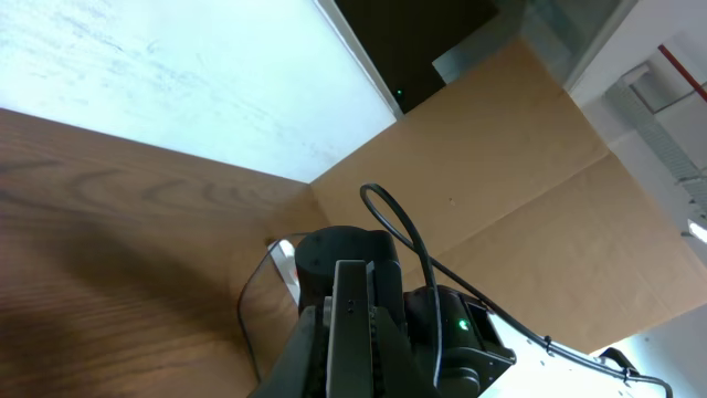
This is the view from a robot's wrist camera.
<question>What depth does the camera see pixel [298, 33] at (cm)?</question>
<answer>56.1 centimeters</answer>
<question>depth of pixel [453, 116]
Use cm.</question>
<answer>101.6 centimeters</answer>
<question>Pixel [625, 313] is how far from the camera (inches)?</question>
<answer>33.6 inches</answer>
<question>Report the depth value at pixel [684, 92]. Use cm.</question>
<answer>234.8 centimeters</answer>
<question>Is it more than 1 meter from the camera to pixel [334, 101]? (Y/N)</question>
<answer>N</answer>
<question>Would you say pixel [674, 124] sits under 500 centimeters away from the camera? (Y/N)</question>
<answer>Y</answer>
